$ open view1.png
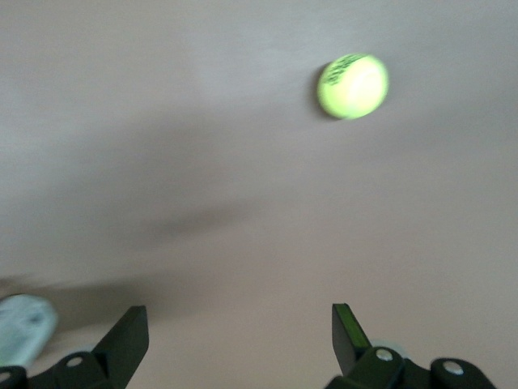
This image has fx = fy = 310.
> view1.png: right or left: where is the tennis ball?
Right.
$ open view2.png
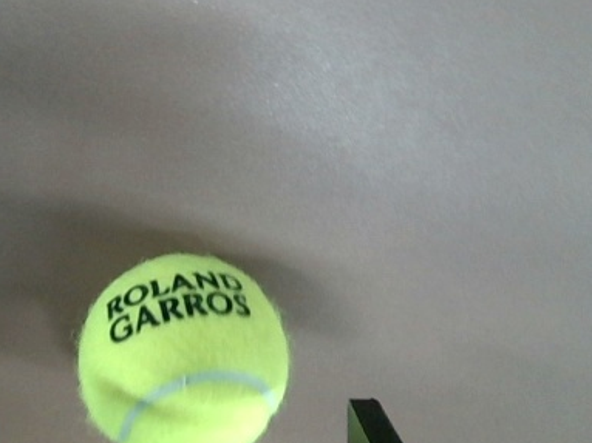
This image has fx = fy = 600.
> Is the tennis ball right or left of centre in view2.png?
Left.
